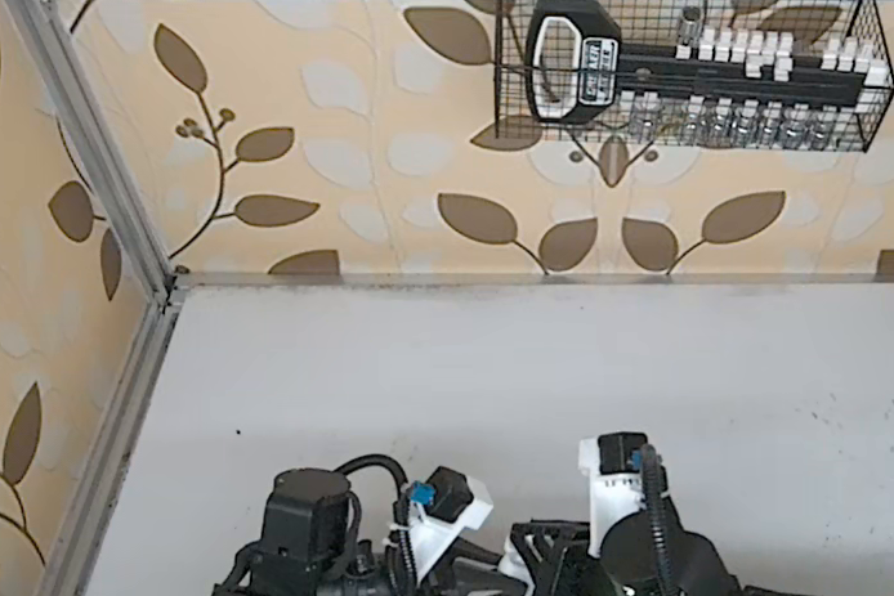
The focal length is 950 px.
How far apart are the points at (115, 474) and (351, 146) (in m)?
0.46
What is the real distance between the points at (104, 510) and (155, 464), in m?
0.07
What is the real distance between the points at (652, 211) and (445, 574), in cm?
61.4
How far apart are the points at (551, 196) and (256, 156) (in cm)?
35.2
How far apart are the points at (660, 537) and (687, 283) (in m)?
0.73
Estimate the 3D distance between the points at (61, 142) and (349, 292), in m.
0.37
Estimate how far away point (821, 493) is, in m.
1.03
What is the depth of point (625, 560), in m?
0.60
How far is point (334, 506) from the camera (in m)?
0.69
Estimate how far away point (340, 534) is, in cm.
70.3
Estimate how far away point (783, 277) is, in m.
1.25
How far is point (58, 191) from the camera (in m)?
1.05
